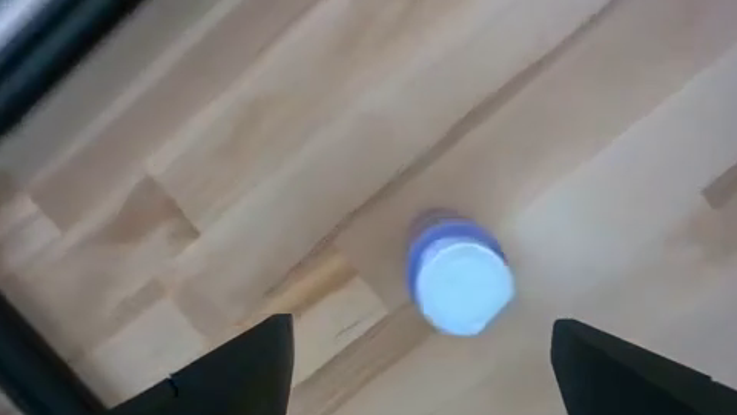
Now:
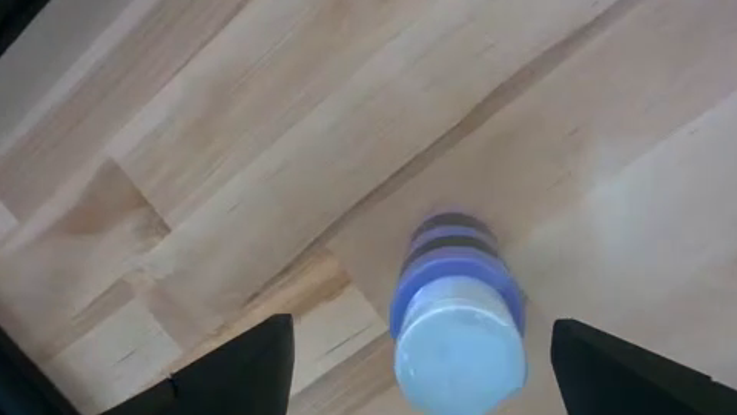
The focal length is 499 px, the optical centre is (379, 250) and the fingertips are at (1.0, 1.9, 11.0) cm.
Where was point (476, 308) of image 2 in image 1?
[477, 247]
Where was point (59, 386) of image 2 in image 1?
[87, 382]
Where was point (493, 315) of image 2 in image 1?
[490, 253]
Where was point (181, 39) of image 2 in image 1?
[215, 74]
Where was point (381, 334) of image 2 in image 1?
[385, 316]
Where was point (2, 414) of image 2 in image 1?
[45, 409]
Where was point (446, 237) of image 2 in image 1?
[439, 225]
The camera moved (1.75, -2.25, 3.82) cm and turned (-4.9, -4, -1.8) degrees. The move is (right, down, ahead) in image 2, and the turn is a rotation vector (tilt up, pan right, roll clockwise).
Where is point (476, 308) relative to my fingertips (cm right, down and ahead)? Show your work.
In image 1: (477, 247)
Lens distortion: small
Without the rotation = (477, 247) rotated by (4.9, 4, 1.8) degrees = (515, 207)
Shift in y = 207 - 308 = -101 px
Pixels from centre = 207 - 250 = -43 px
Depth = (focal length × move down - pixels from centre × move ahead) / shift = (499 × (-2.25) - (-43) × 3.82) / (-101) = (-1122.75 - (-164.26)) / (-101) = -958.49 / (-101) = 9.5 cm
Right of the camera = (x - centre x) × depth / focal length = (476 - 379) × 9.5 / 499 = 1.8 cm
Down from the camera = (y - centre y) × depth / focal length = (308 - 250) × 9.5 / 499 = 1.1 cm
From the fingertips = (right, down, depth) - fingertips = (1.8, 1.1, 9.5) - (1.0, 1.9, 11.0) = (0.8, -0.8, -1.5) cm
Is that point where the fingertips would close? maybe
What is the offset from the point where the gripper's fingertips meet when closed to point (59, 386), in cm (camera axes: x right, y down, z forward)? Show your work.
In image 1: (87, 382)
Lens distortion: small
Without the rotation = (87, 382) rotated by (4.9, 4, 1.8) degrees = (133, 325)
Shift in x = 133 - 59 = 74 px
Pixels from centre = 133 - 379 = -246 px
Depth = (focal length × move right - pixels from centre × move ahead) / shift = (499 × 1.75 - (-246) × 3.82) / 74 = (873.25 - (-939.72)) / 74 = 1812.97 / 74 = 24.5 cm
Right of the camera ≈ -15.9 cm
Down from the camera ≈ 6.8 cm
From the fingertips = (right, down, depth) - fingertips = (-15.9, 6.8, 24.5) - (1.0, 1.9, 11.0) = (-16.9, 4.9, 13.5) cm
Is that point where the fingertips would close? no
